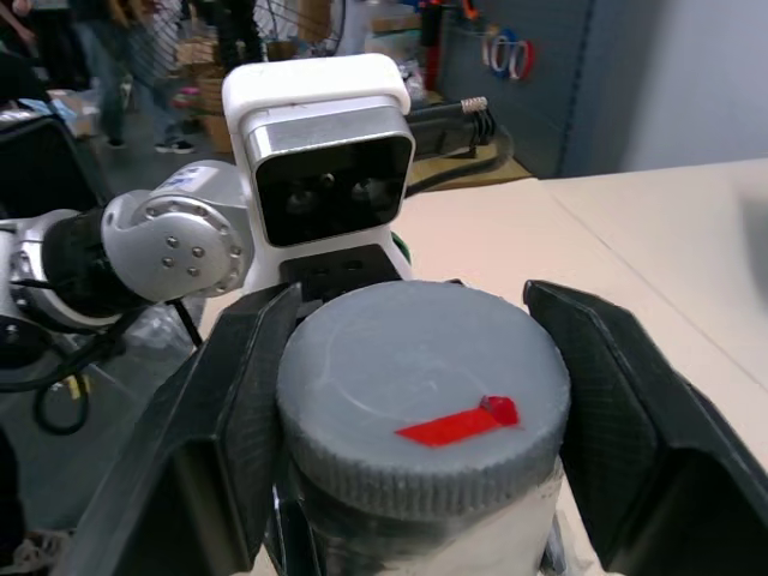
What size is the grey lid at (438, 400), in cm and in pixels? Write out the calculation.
Real size ≈ 4.4 cm
Endpoints: (279, 400), (568, 400)
Size in pixels = 568 - 279 = 289 px
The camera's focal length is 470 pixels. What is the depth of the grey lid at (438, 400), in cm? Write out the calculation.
Distance = focal length * real size / size in pixels = 470 * 4.4 / 289 = 7.2 cm
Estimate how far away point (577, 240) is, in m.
0.50
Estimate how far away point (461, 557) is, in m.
0.07
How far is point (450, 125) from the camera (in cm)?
14.7
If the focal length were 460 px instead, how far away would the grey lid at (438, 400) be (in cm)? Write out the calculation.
Distance = focal length * real size / size in pixels = 460 * 4.4 / 289 = 7.0 cm
